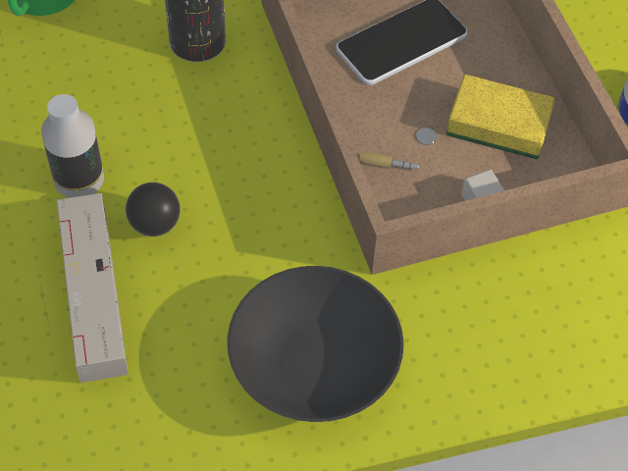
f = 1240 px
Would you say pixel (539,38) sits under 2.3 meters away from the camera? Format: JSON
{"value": true}
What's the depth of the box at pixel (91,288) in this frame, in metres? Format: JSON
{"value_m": 1.23}
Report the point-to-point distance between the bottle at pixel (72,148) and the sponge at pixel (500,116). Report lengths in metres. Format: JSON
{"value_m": 0.47}
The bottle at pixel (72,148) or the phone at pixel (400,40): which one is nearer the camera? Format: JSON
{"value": "bottle"}
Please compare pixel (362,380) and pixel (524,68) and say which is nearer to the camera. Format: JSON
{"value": "pixel (362,380)"}
